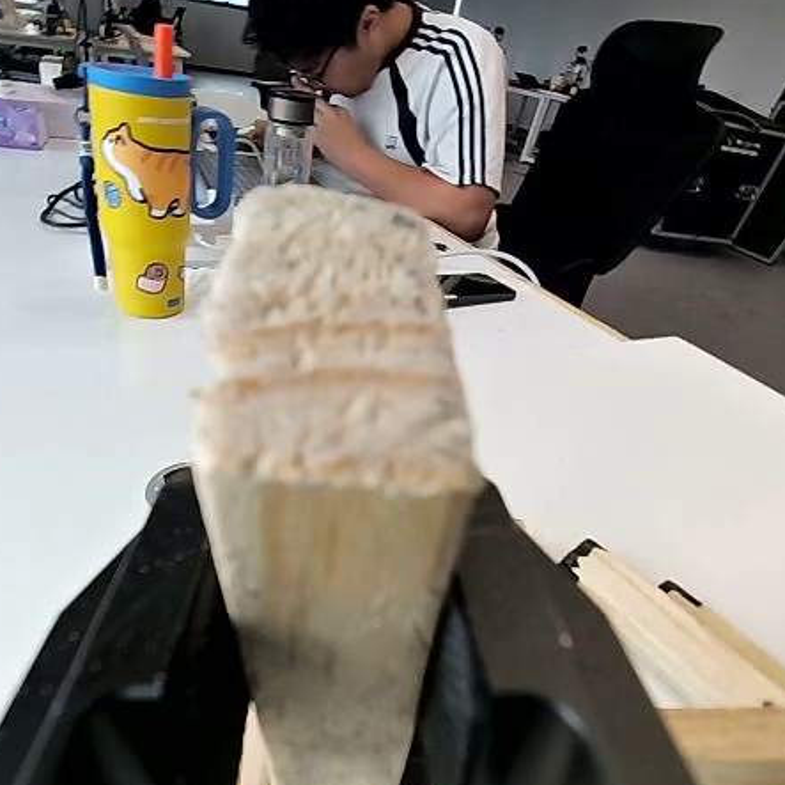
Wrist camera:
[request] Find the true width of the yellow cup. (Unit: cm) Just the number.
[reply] 13.4
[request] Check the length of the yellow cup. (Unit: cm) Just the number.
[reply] 20.8
